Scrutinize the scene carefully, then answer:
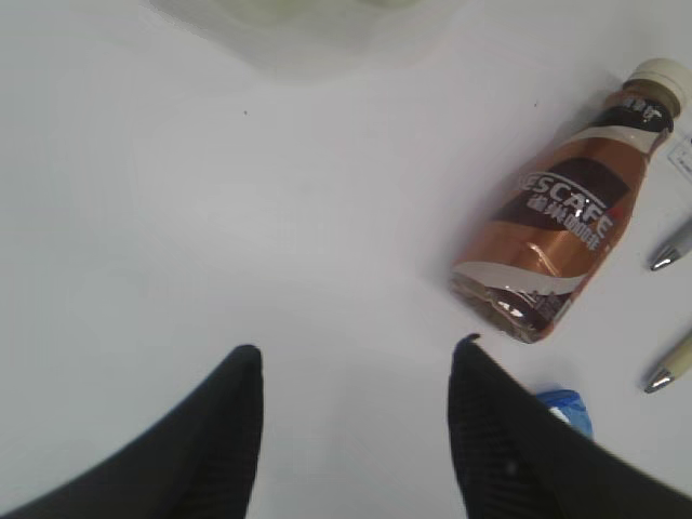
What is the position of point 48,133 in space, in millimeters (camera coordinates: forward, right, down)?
(286, -159, -58)

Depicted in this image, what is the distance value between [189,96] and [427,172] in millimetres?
139

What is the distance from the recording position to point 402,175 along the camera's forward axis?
0.302 m

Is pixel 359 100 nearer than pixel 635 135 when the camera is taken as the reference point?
No

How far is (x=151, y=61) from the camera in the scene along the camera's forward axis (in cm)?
29.4

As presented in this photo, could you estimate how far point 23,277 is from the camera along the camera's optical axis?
279 mm

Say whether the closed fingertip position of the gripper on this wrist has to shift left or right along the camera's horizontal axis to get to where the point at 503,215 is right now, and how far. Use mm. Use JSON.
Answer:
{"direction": "right", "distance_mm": 75}

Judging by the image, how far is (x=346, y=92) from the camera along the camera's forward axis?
0.302m

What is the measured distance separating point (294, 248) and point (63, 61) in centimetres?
16.0

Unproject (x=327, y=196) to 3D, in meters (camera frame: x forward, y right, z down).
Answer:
(0.297, -0.011, -0.026)

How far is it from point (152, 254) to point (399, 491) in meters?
0.183

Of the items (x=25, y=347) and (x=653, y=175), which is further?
(x=653, y=175)

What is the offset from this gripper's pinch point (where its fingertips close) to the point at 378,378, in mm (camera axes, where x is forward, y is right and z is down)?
(171, 15, 43)

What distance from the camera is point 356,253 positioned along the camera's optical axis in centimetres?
29.6

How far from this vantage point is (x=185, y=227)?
0.288m

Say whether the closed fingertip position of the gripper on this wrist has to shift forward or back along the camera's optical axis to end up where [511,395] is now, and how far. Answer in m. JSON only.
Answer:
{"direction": "back", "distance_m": 0.027}

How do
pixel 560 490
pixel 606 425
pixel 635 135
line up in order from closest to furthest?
pixel 560 490, pixel 635 135, pixel 606 425

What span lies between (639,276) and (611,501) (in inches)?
11.07

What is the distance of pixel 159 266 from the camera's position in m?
0.286

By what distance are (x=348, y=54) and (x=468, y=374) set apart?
0.797 feet

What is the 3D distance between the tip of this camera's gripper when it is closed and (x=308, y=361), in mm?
173

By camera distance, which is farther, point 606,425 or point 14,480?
point 606,425

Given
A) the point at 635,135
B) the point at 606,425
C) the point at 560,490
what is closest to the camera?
the point at 560,490

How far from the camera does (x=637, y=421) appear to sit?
302 mm

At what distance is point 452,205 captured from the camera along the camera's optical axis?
30.3cm

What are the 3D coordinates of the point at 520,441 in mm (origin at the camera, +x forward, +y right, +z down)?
(80, 26, 30)

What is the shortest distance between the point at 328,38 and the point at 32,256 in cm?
19.8
